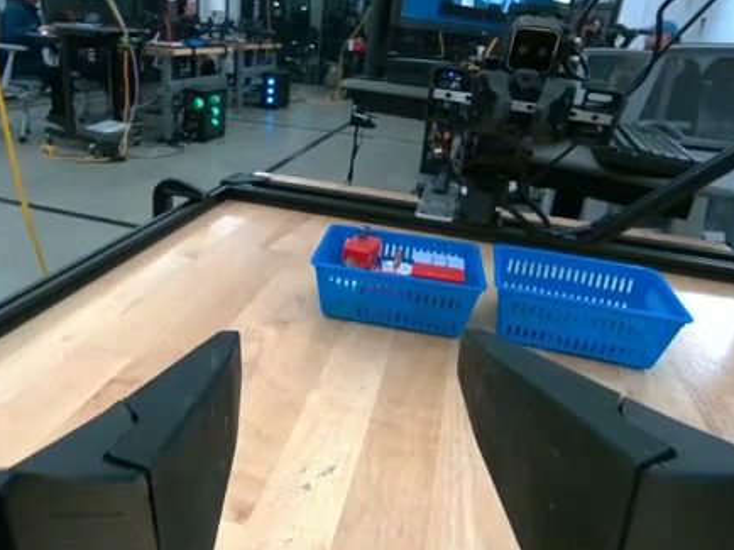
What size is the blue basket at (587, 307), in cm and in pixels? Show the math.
True size ≈ 14.0 cm
Opposite edges: (497, 289), (683, 326)
Size in pixels = √((683 - 497)² + (326 - 289)²) = 190 px
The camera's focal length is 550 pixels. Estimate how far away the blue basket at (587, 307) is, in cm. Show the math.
Distance from the camera = focal length · true size / size in pixels = 550 · 14.0 / 190 = 40.5 cm
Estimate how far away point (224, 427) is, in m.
0.090
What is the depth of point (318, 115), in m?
5.640
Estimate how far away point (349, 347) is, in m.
0.463
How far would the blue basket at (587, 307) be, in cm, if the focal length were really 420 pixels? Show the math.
Distance from the camera = focal length · true size / size in pixels = 420 · 14.0 / 190 = 30.9 cm
